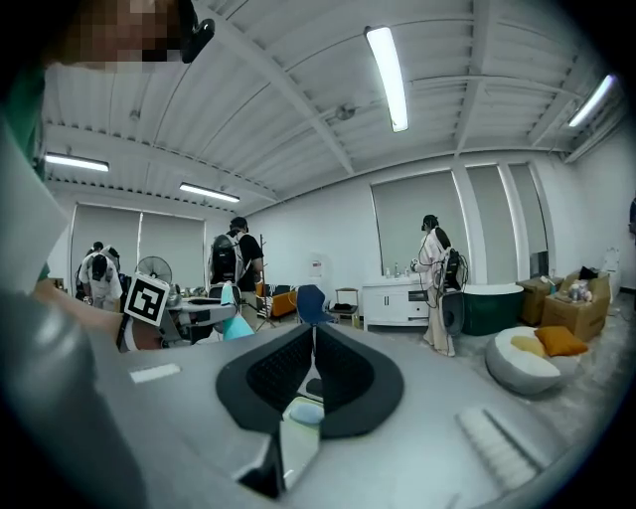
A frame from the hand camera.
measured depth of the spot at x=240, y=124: 5 feet.
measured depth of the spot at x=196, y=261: 11 feet.
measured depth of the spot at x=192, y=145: 5 feet.
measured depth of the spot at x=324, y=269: 9 feet.
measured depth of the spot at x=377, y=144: 6 feet.
